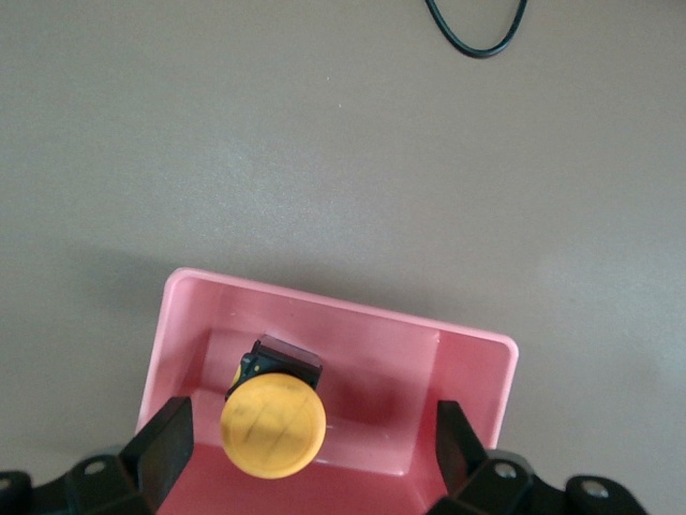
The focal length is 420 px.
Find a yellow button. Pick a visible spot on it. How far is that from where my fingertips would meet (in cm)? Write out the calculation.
Where the fingertips would meet: at (318, 410), depth ~ 16.4 cm
Yellow button: at (273, 424), depth ~ 14.8 cm
Ahead = object depth - fingertip depth = 14.8 - 16.4 = -1.6 cm
Right of the fingertips ~ -1.5 cm
Down from the fingertips ~ 0.0 cm
Straight-line distance = sqrt(ahead**2 + right**2 + down**2) = sqrt((-1.6)**2 + (-1.5)**2 + 0.0**2) = 2.2 cm
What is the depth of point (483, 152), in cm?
24.2
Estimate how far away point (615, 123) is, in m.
0.251
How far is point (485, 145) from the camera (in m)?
0.242
